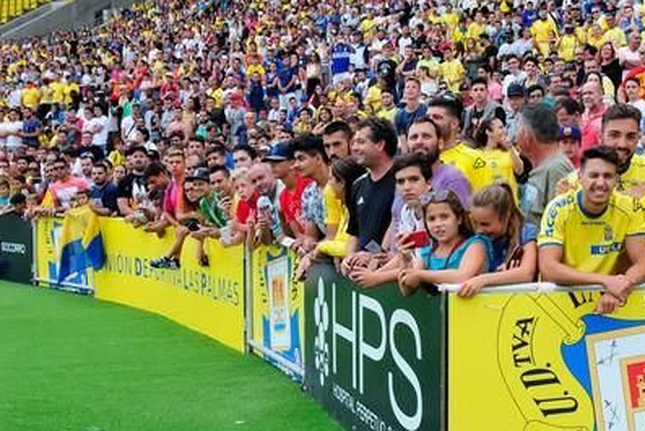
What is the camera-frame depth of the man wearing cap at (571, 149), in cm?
839.1
